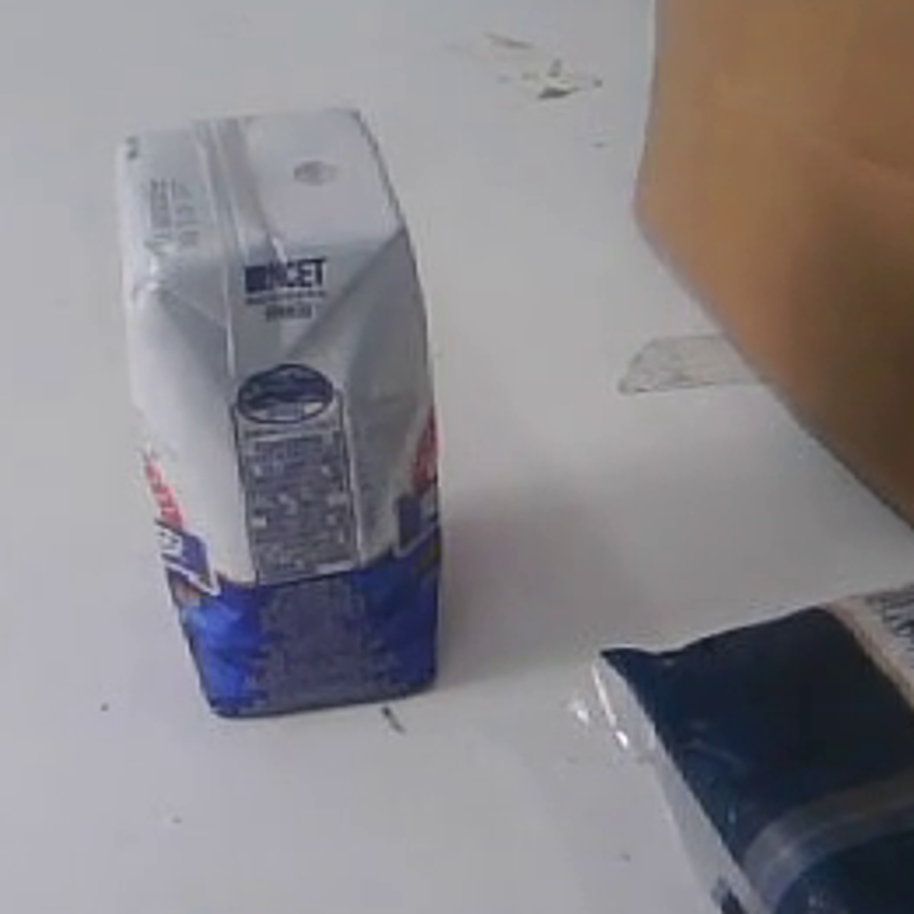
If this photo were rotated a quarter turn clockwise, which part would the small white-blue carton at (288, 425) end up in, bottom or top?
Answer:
top
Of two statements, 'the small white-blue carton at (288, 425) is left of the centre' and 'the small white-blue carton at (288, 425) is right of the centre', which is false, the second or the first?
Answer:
the second
